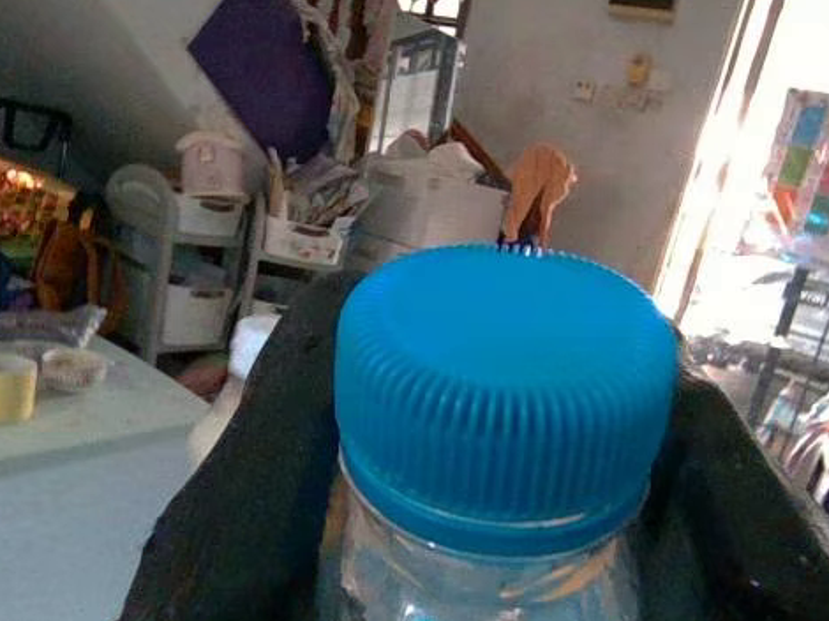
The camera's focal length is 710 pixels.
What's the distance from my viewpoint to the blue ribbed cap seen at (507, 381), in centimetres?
6.0
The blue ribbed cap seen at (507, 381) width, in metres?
0.030
